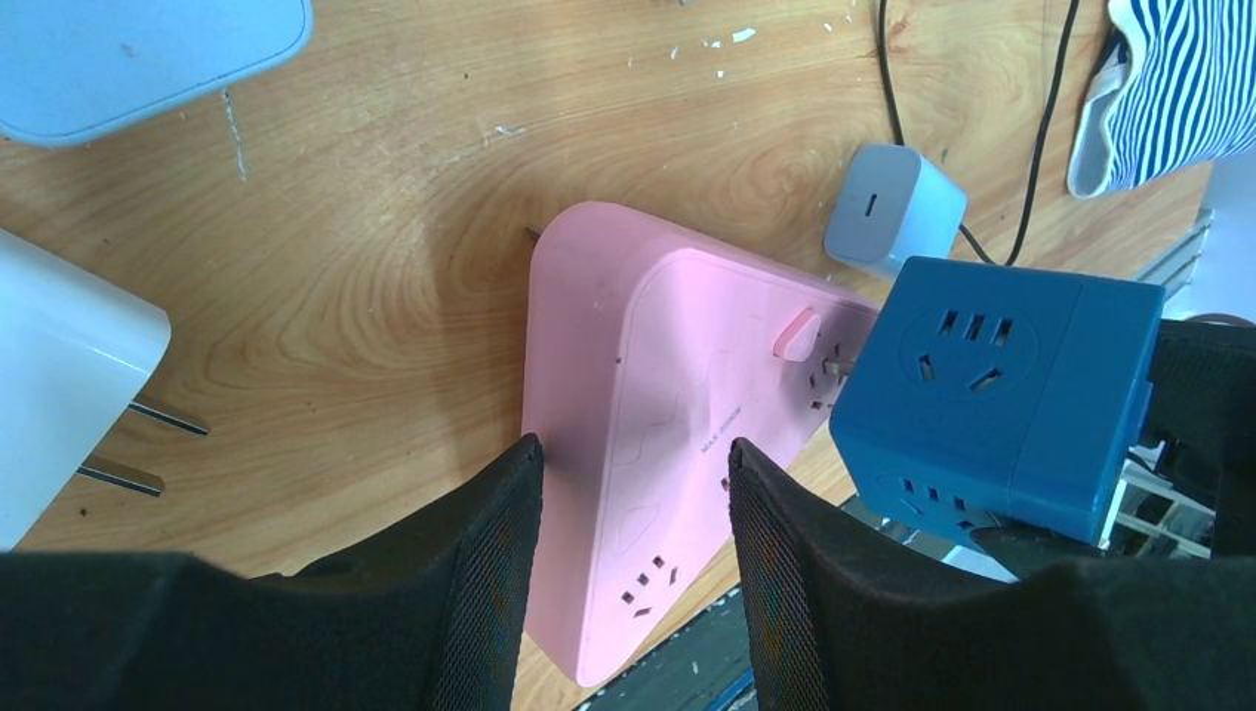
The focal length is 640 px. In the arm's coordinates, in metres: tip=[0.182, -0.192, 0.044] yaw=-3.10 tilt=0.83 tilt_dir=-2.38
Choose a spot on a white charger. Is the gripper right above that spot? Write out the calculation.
White charger: pixel (59, 371)
Spot straight below the gripper: (636, 441)
Error right in the picture ≈ -0.095 m
Error up in the picture ≈ 0.037 m
Picture right, in the arm's axes = (cos(yaw), sin(yaw)) = (cos(-3.10), sin(-3.10)) = (-0.999, -0.042)
Picture up, in the arm's axes = (-sin(yaw), cos(yaw)) = (0.042, -0.999)
Move = error right × picture right + error up × picture up = -0.095 × (-0.999, -0.042) + 0.037 × (0.042, -0.999) = (0.096, -0.033) m
Goal = tip + move = (0.182, -0.192) + (0.096, -0.033) = (0.278, -0.225) m
Length of the move = √(0.096² + (-0.033)²) = 0.102 m
Lined up (within 0.02 m)? 0.102 ≥ 0.02, so no
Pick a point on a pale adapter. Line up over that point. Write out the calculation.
Pale adapter: pixel (893, 209)
Spot straight below the gripper: (636, 441)
Error right in the picture ≈ 0.121 m
Error up in the picture ≈ 0.044 m
Picture right, in the arm's axes = (cos(yaw), sin(yaw)) = (cos(-3.10), sin(-3.10)) = (-0.999, -0.042)
Picture up, in the arm's axes = (-sin(yaw), cos(yaw)) = (0.042, -0.999)
Move = error right × picture right + error up × picture up = 0.121 × (-0.999, -0.042) + 0.044 × (0.042, -0.999) = (-0.119, -0.049) m
Goal = tip + move = (0.182, -0.192) + (-0.119, -0.049) = (0.063, -0.241) m
Length of the move = √((-0.119)² + (-0.049)²) = 0.129 m
Lined up before the move (within 0.02 m)? 0.129 ≥ 0.02, so no
